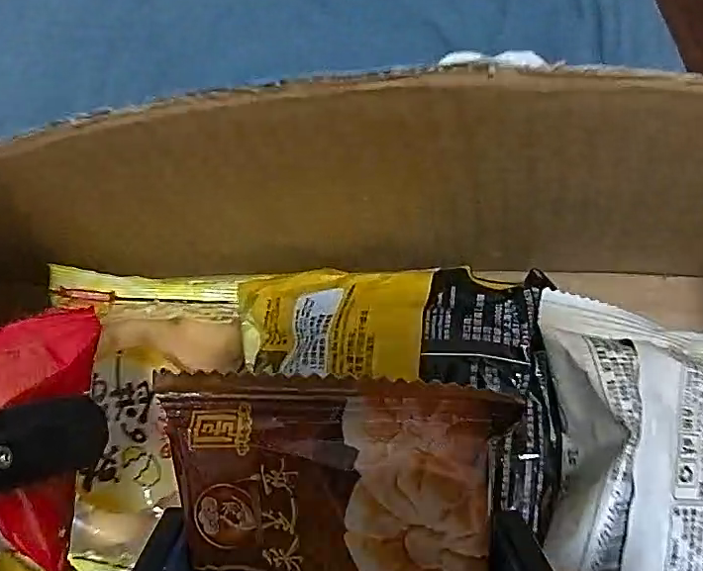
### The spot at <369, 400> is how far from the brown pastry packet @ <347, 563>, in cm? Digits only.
2.9

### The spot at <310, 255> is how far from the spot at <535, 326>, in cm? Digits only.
8.9

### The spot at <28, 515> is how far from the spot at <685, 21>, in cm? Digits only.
154.5

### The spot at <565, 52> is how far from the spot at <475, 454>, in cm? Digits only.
66.1

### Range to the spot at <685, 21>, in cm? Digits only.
119.2

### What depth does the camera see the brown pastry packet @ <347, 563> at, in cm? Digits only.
9.6

